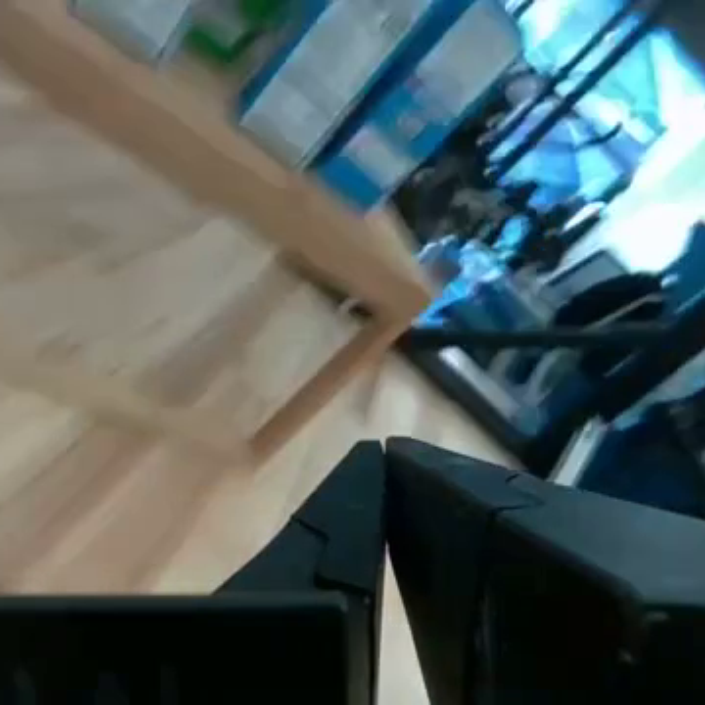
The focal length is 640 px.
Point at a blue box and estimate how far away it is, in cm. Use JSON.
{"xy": [441, 81], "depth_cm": 31.3}
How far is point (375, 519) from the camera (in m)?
0.073
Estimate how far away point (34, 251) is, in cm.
44.3
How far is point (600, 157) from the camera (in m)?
2.673
